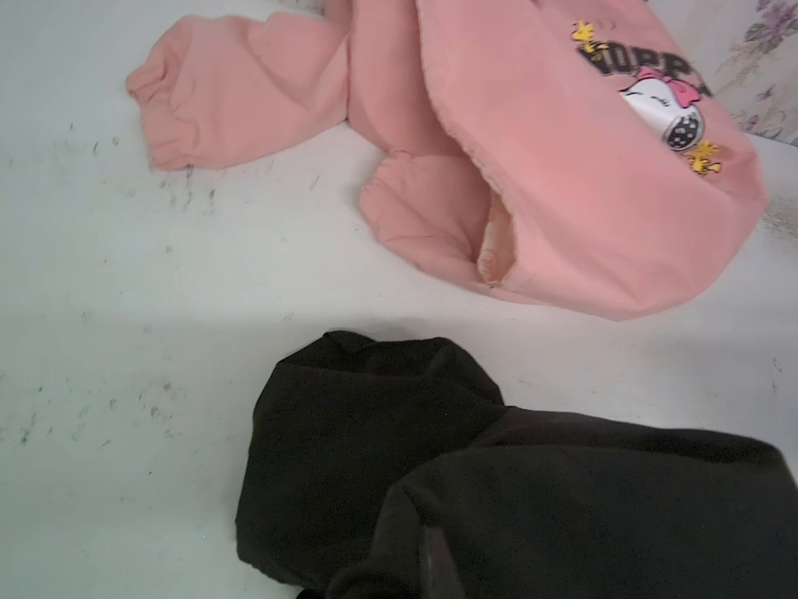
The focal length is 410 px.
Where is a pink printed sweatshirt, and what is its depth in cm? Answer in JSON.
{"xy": [567, 183], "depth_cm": 30.4}
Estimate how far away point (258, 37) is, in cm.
33.7
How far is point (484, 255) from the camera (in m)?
0.280
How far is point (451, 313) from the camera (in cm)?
32.0
